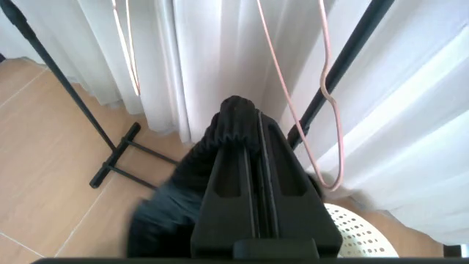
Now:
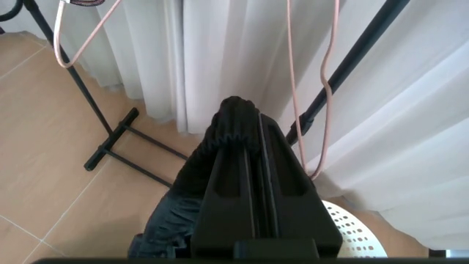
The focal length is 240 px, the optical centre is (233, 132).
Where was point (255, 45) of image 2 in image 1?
[248, 54]
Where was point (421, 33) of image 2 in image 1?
[410, 31]
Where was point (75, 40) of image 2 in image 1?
[74, 61]
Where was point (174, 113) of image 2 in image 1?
[175, 124]
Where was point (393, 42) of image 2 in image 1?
[384, 41]
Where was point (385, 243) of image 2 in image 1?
[397, 243]
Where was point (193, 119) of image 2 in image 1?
[195, 129]
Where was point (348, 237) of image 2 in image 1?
[358, 239]
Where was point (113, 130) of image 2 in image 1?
[116, 146]
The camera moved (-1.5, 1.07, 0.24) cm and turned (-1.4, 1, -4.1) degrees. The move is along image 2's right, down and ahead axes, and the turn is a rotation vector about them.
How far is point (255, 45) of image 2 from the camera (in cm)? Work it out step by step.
In image 1: (248, 54)
Lens distortion: small
Corrected for the turn = (248, 54) rotated by (1.4, -1, 4.1) degrees = (250, 49)
Shift in x = 250 - 255 = -5 px, too small to triangulate
Depth by eye ≈ 69.6 cm
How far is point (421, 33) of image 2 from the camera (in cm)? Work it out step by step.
In image 1: (410, 31)
Lens distortion: small
Corrected for the turn = (410, 31) rotated by (1.4, -1, 4.1) degrees = (412, 38)
Shift in x = 412 - 421 = -9 px, too small to triangulate
Depth by eye ≈ 48.1 cm
